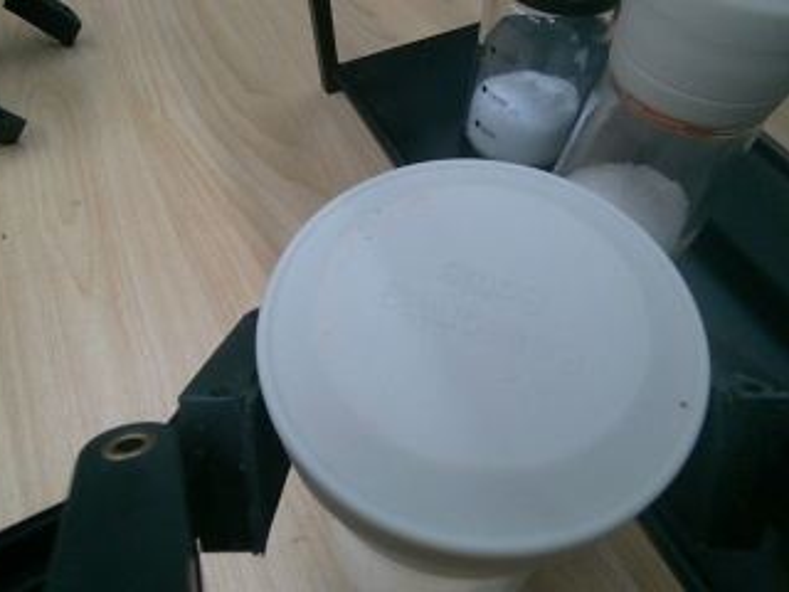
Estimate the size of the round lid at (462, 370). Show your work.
True size ≈ 6.0 cm
Edge pixels: (298, 472), (659, 249)
Size in the image = √((659 − 298)² + (472 − 249)²) = 424 px
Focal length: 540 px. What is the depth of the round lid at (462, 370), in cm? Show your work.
Depth = focal length × true size / size in the image = 540 × 6.0 / 424 = 7.6 cm
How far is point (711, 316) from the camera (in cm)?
24.5
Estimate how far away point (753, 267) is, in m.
0.260
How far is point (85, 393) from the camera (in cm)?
23.2
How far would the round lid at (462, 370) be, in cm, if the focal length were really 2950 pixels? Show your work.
Depth = focal length × true size / size in the image = 2950 × 6.0 / 424 = 41.7 cm
